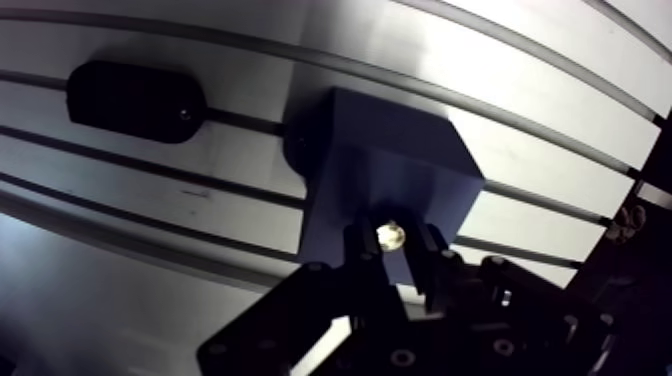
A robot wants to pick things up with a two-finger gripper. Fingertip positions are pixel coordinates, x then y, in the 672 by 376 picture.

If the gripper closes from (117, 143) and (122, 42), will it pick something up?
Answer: Yes

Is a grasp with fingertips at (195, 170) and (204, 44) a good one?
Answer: No

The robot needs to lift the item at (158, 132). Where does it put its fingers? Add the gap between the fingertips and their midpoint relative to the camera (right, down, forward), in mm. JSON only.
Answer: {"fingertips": [[131, 155], [139, 33]], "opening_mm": 86, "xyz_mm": [-121, -61, 222]}

